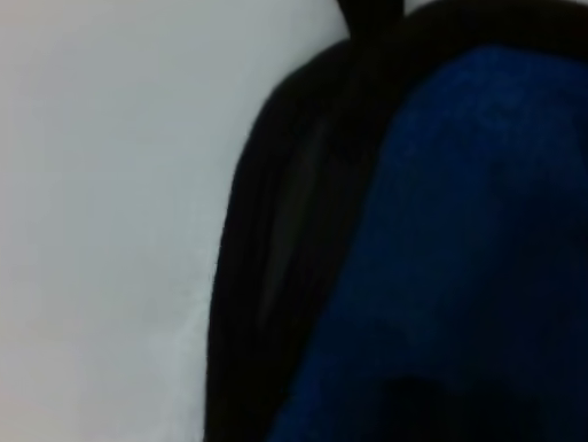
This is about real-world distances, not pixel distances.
The segment joining the spot at pixel (240, 237) and the spot at pixel (379, 284) has a length of 2.7 centimeters.
The range from the camera to the spot at pixel (272, 18) is 13.3 centimeters.
The range from the camera to the spot at pixel (377, 241) is 12.9 centimeters.
